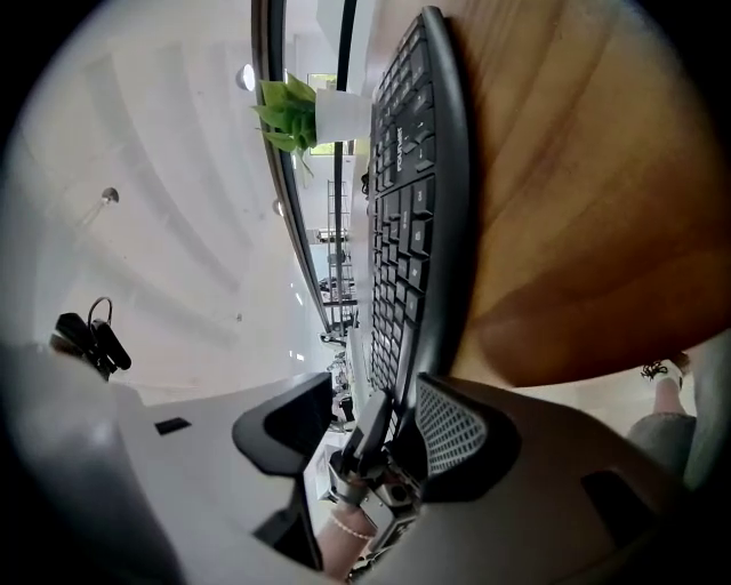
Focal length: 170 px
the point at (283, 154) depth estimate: 0.40 m.
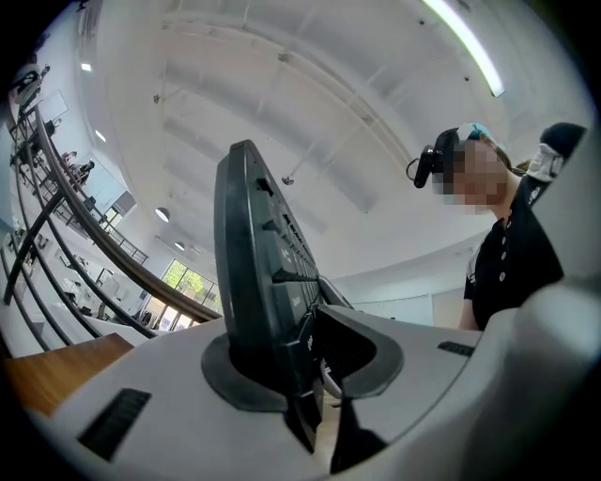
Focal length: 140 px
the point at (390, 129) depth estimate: 1.45 m.
